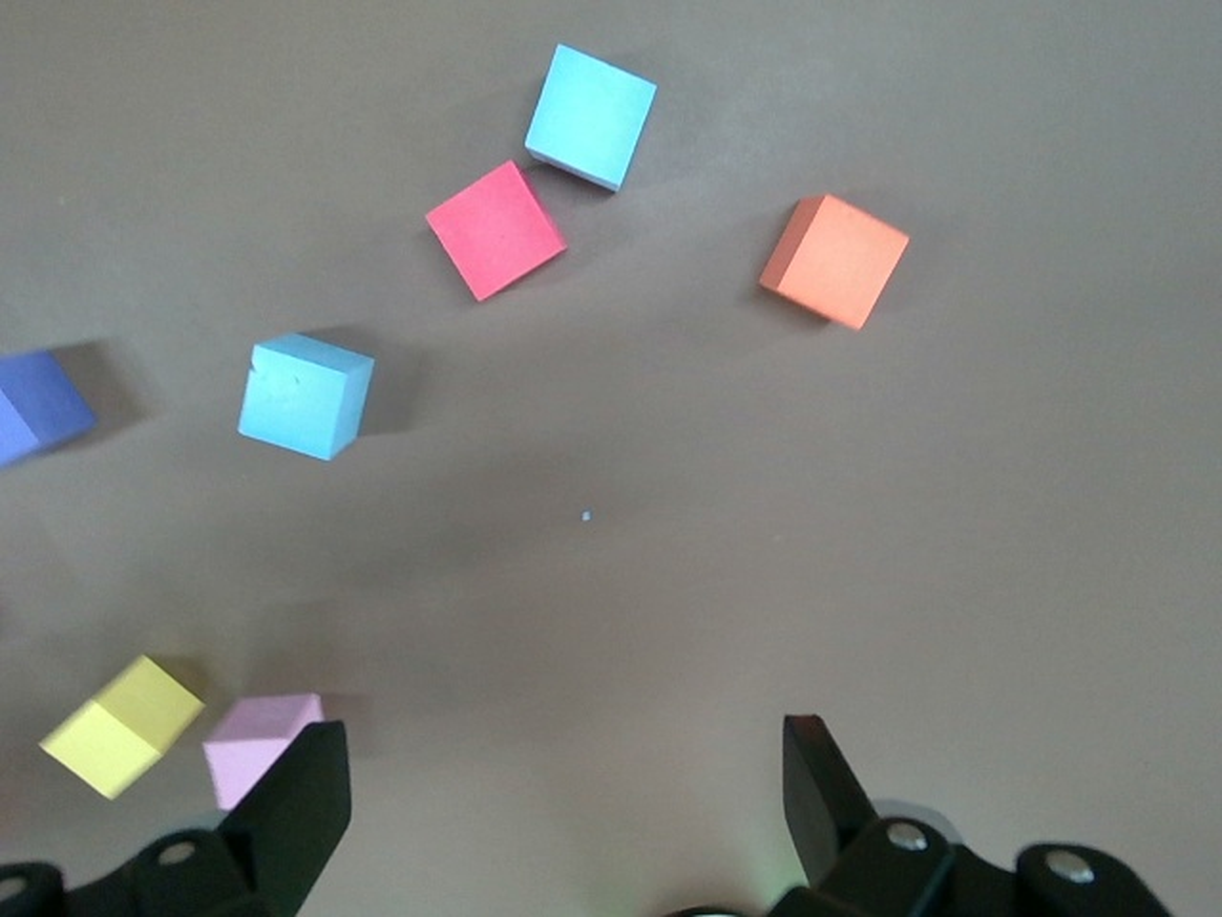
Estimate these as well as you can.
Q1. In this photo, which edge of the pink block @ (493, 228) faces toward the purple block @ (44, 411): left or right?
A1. left

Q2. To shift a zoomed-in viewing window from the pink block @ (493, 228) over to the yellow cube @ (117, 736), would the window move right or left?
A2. left

